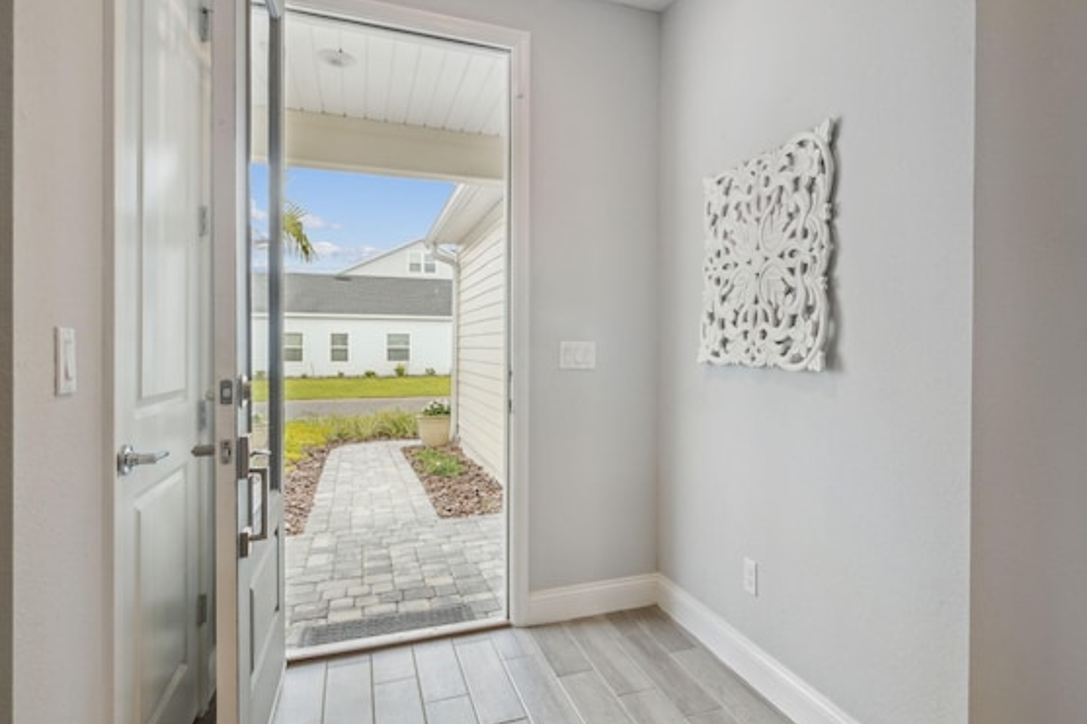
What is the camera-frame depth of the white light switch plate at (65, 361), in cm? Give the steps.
Edge pixels: (65, 326), (65, 396)
True span across the line of sight ≈ 11.8 cm
Span in the image = 396 − 326 = 70 px
Focal length ≈ 630 px
Distance from the camera = focal length × true span ÷ span in the image = 630 × 11.8 ÷ 70 = 106.2 cm
